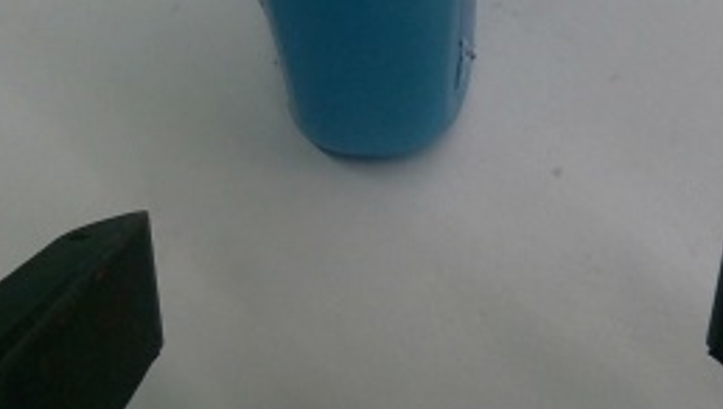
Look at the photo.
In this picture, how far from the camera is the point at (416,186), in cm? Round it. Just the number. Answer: 15
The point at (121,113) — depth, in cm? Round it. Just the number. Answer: 17
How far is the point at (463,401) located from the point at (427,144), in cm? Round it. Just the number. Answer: 6
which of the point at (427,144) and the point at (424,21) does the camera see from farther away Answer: point at (427,144)
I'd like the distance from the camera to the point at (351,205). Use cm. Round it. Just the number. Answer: 15
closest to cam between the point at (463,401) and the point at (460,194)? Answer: point at (463,401)
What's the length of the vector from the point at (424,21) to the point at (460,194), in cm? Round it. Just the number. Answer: 5
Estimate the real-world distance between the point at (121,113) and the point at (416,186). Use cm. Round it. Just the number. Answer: 8
